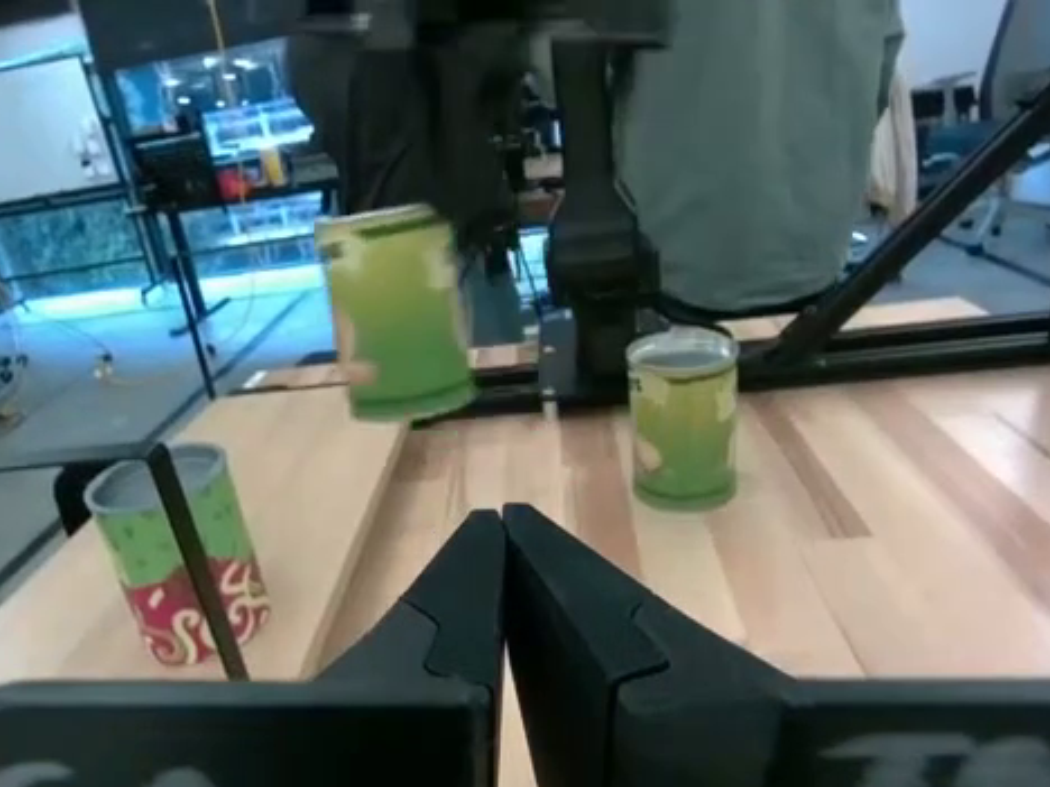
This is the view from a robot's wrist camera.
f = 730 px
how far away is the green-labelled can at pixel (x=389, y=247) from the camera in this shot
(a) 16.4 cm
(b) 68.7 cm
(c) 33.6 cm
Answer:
c
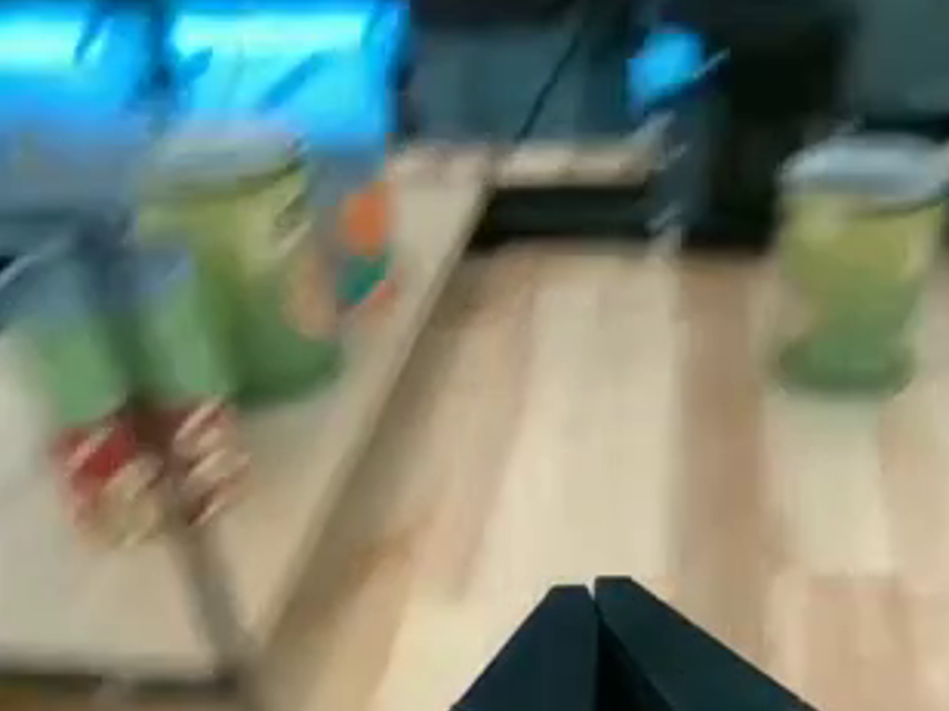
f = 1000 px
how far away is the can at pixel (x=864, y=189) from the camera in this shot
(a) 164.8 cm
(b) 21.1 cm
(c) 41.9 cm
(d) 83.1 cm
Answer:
c
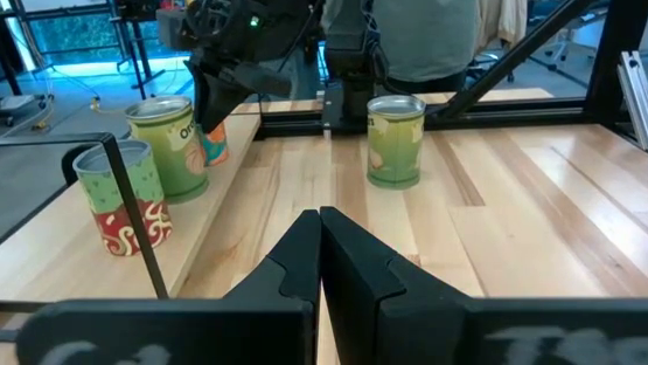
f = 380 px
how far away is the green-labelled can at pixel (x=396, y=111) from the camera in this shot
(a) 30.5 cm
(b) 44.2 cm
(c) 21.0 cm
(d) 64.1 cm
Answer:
b
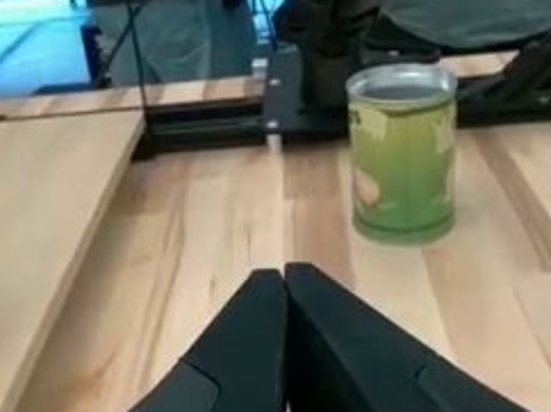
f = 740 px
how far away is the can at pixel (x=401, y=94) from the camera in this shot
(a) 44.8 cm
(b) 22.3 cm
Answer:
a
